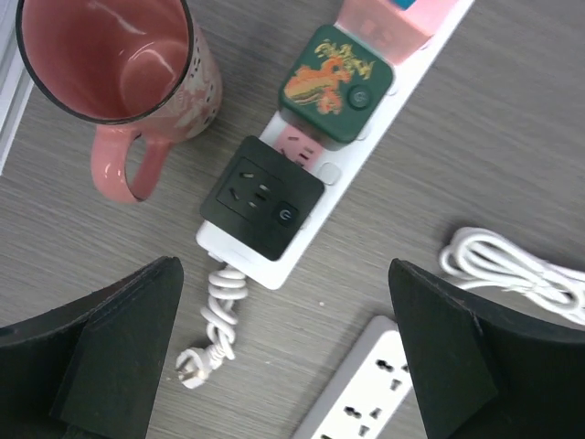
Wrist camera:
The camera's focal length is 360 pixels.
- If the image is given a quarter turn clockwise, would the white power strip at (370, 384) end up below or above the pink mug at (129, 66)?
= below
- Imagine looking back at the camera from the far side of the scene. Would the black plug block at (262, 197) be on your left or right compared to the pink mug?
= left
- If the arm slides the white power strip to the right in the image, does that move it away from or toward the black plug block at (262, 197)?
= away from
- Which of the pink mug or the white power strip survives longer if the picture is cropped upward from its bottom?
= the pink mug
